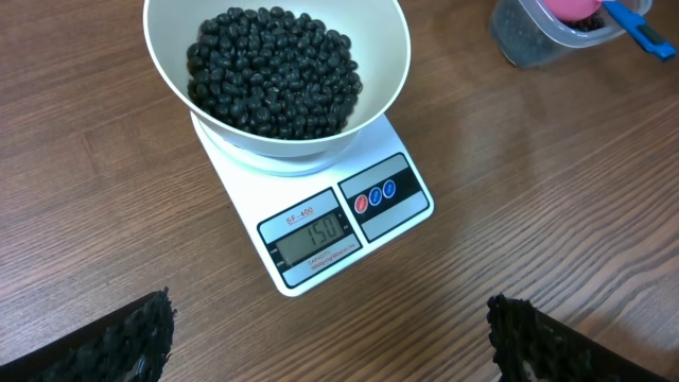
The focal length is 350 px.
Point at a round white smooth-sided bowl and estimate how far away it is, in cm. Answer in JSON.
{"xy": [368, 20], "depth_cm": 26.9}
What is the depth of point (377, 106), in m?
0.234
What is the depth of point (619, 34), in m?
0.348
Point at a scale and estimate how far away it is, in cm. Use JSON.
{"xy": [329, 203], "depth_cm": 27.6}
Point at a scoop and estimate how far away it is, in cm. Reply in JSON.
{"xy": [656, 42], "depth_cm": 31.4}
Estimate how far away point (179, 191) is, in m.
0.273
